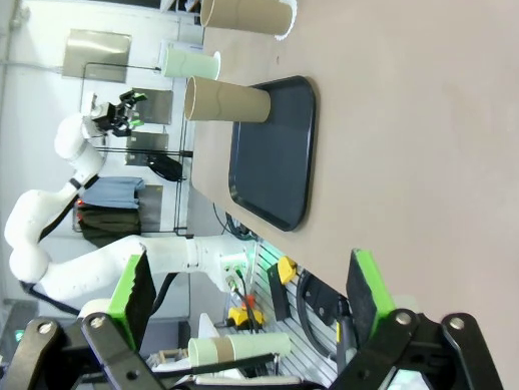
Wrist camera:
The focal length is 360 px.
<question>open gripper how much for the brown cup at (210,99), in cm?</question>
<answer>Roughly 7.0 cm.</answer>
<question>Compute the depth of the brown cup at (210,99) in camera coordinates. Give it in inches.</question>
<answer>Approximately 25.5 in.</answer>
